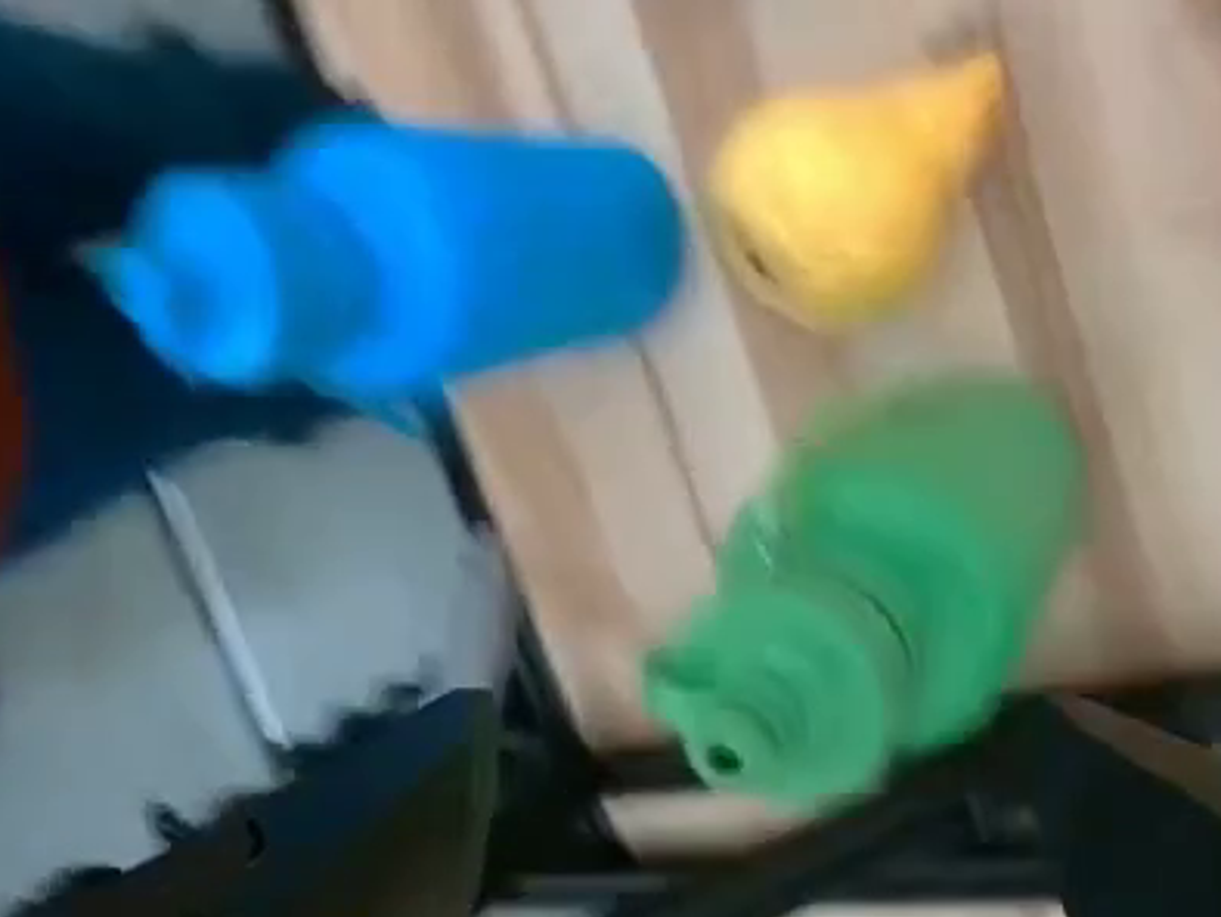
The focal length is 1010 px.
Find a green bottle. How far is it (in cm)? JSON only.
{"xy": [884, 605], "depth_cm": 19.1}
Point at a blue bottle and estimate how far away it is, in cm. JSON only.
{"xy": [404, 249], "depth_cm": 25.0}
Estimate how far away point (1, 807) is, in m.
2.27
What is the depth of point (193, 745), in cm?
195.2
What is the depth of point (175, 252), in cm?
22.4
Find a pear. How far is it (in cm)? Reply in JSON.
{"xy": [853, 193], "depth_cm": 27.0}
